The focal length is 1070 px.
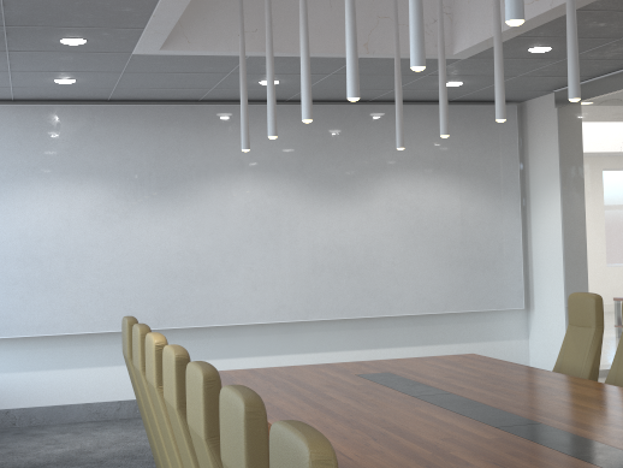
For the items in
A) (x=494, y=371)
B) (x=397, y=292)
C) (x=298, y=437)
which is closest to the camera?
(x=298, y=437)

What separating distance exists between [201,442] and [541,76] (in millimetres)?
7849

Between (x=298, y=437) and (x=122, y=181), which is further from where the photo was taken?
(x=122, y=181)

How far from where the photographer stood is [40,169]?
37.6 feet

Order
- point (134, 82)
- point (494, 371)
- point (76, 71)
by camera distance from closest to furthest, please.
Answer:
point (494, 371) → point (76, 71) → point (134, 82)

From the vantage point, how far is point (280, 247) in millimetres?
12103

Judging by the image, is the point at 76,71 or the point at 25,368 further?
the point at 25,368

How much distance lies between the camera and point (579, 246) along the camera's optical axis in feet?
38.5

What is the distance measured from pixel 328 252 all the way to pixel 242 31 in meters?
4.11

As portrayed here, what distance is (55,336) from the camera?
1166cm

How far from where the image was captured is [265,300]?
12044 millimetres

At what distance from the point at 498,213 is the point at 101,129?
4.76 m

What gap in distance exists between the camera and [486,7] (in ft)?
28.7

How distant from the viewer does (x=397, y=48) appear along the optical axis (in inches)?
354

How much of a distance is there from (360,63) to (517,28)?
189cm

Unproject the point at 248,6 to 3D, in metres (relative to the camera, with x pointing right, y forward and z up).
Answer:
(-0.53, 8.99, 1.92)

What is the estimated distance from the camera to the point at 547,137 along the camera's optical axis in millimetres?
12434

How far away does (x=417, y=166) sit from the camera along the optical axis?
1254 centimetres

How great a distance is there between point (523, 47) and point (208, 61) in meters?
2.78

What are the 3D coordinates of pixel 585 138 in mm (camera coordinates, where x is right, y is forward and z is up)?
(2980, 11538, 1035)

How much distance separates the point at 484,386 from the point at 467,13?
12.0ft

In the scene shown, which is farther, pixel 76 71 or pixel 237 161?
pixel 237 161

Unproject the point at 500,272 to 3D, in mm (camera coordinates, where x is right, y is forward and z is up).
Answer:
(2279, 12782, -462)
